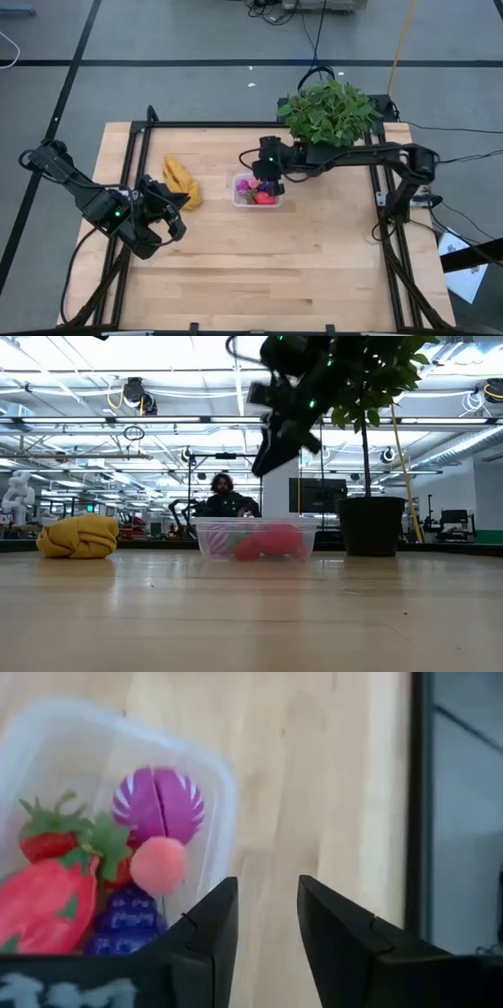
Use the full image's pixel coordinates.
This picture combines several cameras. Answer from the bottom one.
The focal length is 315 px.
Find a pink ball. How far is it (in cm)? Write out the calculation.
Location: (161, 865)
Opposite edges: (142, 889), (177, 841)
Size in the image = sqrt((177 - 142)^2 + (889 - 841)^2) = 59 px
Real size: about 3.3 cm
Distance from the camera = focal length * real size / size in the image = 315 * 3.3 / 59 = 17.6 cm
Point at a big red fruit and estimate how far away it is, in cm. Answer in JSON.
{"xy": [32, 905], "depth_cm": 13.6}
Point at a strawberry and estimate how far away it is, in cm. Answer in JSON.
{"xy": [47, 829], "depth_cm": 15.9}
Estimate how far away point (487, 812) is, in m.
1.99
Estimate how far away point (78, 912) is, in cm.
15.1
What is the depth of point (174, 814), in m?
0.18
